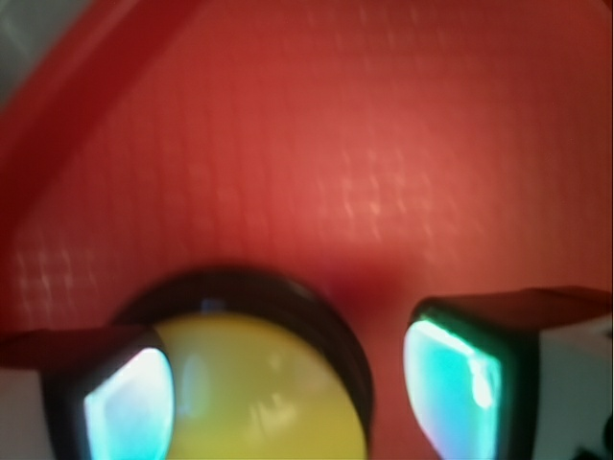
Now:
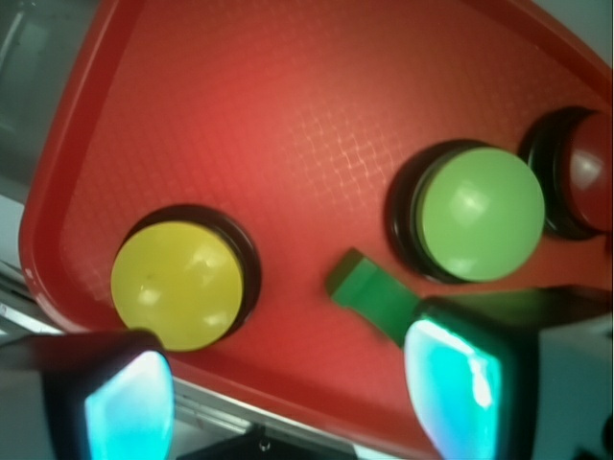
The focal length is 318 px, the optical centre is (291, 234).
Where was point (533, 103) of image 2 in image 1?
out of view
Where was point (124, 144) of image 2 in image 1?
[161, 106]
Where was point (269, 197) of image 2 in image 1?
[403, 289]
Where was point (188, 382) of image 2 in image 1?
out of view
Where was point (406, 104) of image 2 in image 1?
out of view
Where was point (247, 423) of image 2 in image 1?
out of view
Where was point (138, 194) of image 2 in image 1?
[159, 211]
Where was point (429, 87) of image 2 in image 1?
out of view
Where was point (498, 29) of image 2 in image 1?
out of view
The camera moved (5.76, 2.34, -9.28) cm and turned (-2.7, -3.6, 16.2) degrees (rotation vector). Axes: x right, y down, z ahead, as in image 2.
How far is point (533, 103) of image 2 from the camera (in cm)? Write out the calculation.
In image 1: out of view, so can't triangulate
Estimated depth ~ 19.0 cm
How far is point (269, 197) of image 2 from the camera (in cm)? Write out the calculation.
In image 1: (403, 289)
Lens distortion: small
Without the rotation = (403, 289) rotated by (2.7, 3.6, -16.2) degrees = (434, 238)
Disparity in x = 434 - 269 = 165 px
Pixels from centre = 434 - 291 = 143 px
Depth = (focal length * move right - pixels from centre * move ahead) / disparity = (318 * 5.76 - 143 * (-9.28)) / 165 = (1831.68 - (-1327.04)) / 165 = 3158.72 / 165 = 19.1 cm
